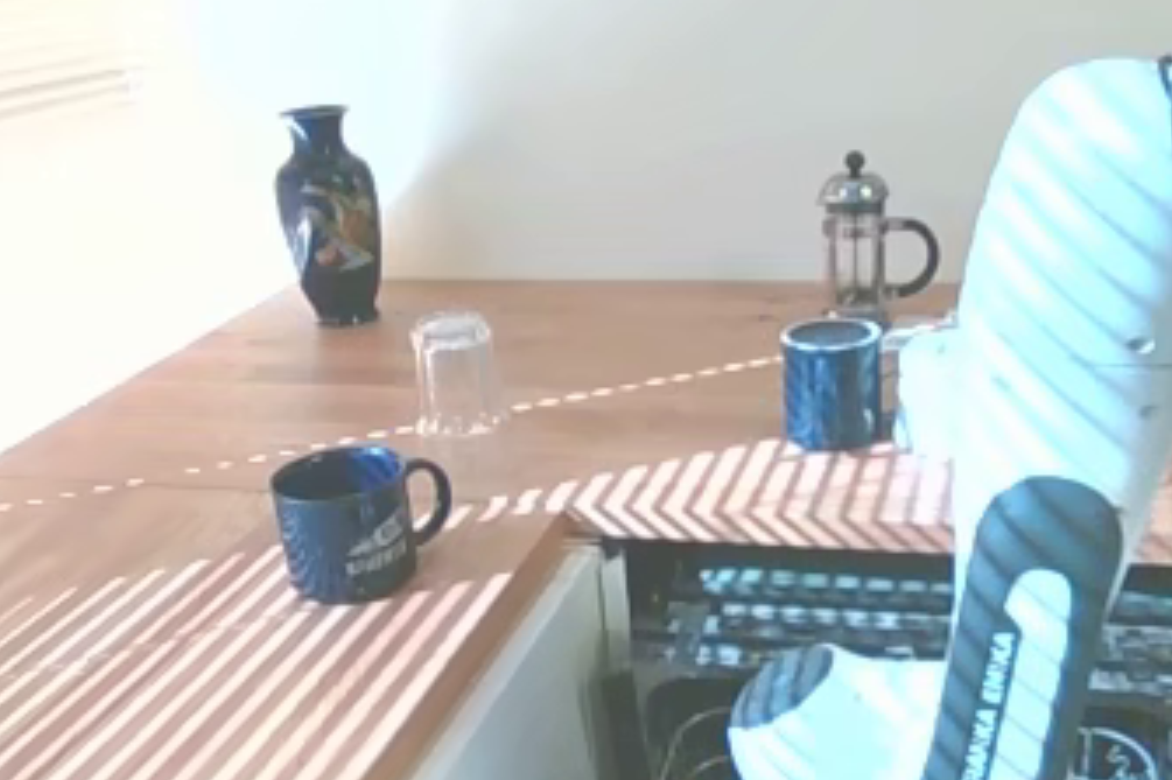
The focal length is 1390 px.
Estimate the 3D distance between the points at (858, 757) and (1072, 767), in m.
0.144
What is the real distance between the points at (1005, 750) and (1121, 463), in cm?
13.8
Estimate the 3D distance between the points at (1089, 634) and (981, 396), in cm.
11.5
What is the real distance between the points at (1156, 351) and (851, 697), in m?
0.249
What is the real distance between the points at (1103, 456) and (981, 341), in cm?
7.5
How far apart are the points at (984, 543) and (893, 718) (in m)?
0.163
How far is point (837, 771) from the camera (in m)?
0.738
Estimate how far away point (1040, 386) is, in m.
0.605
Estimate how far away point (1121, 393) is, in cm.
59.8
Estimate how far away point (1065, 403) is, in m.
0.602
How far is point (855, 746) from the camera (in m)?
0.741
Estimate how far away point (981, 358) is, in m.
0.629
